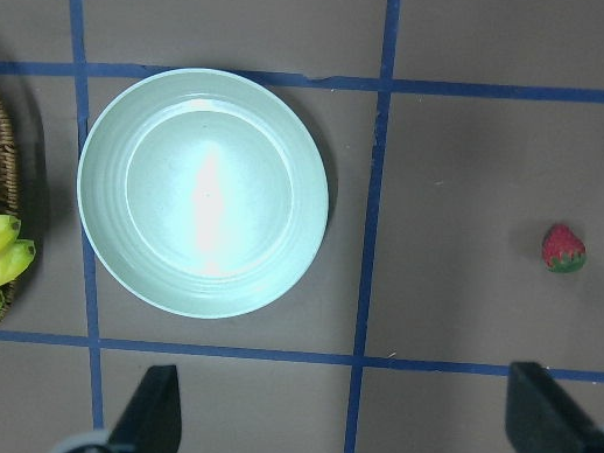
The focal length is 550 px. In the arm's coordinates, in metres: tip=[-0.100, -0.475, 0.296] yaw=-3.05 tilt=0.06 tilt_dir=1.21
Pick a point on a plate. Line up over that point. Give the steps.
Plate: pixel (202, 185)
Spot straight below the gripper: (334, 196)
Offset right in the image ≈ -0.107 m
Offset up in the image ≈ 0.012 m
Image right, in the arm's axes = (cos(yaw), sin(yaw)) = (cos(-3.05), sin(-3.05)) = (-0.996, -0.091)
Image up, in the arm's axes = (-sin(yaw), cos(yaw)) = (0.091, -0.996)
Move = offset right × image right + offset up × image up = -0.107 × (-0.996, -0.091) + 0.012 × (0.091, -0.996) = (0.108, -0.002) m
Goal = tip + move = (-0.100, -0.475) + (0.108, -0.002) = (0.008, -0.477) m
Distance to move = √(0.108² + (-0.002)²) = 0.108 m
Lined up to begin with (within 0.02 m)? 0.108 ≥ 0.02, so no
